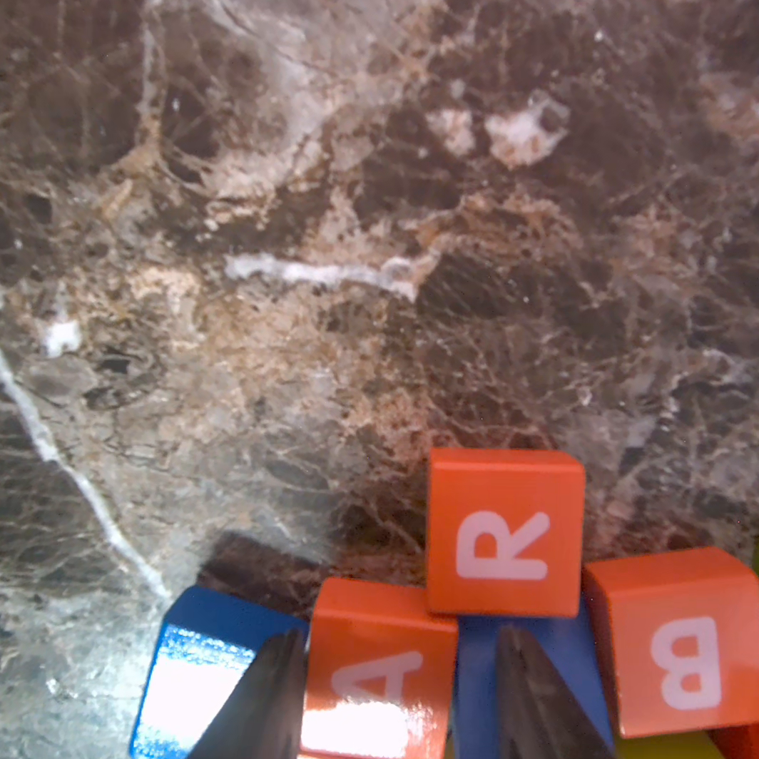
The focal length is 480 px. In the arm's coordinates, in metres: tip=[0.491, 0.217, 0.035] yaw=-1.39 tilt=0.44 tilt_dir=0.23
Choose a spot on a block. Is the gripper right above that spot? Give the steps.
Block: pixel (383, 673)
Spot straight below the gripper: (395, 660)
Gap right in the picture: about -0.002 m
Gap up in the picture: about -0.002 m
Picture right, in the arm's axes = (cos(yaw), sin(yaw)) = (cos(-1.39), sin(-1.39)) = (0.180, -0.984)
Picture up, in the arm's axes = (-sin(yaw), cos(yaw)) = (0.984, 0.180)
Move = gap right * picture right + gap up * picture up = -0.002 * (0.180, -0.984) + (-0.002) * (0.984, 0.180) = (-0.002, 0.002) m
New position = tip + move = (0.491, 0.217) + (-0.002, 0.002) = (0.489, 0.219) m
Length of the move = sqrt((-0.002)^2 + 0.002^2) = 0.003 m
Lined up (within 0.02 m)? 0.003 < 0.02, so yes
